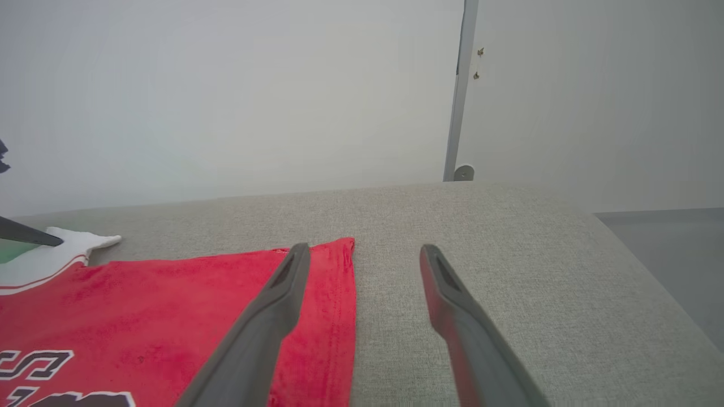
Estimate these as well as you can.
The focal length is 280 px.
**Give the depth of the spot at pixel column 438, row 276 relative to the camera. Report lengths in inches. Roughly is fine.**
It's about 3 inches away.

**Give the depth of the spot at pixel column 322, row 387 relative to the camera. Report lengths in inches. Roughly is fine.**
It's about 7 inches away.

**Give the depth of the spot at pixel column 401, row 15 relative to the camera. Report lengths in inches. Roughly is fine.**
It's about 16 inches away.

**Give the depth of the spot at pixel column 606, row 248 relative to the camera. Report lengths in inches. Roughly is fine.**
It's about 11 inches away.

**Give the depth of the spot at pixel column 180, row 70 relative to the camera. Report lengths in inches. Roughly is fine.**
It's about 17 inches away.

